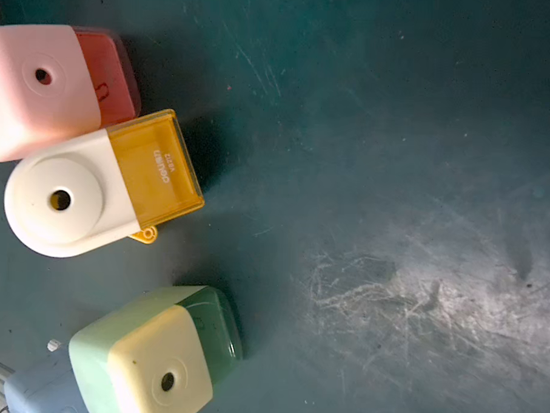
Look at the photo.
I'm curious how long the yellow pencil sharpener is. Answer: 0.084 m
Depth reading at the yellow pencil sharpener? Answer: 0.182 m
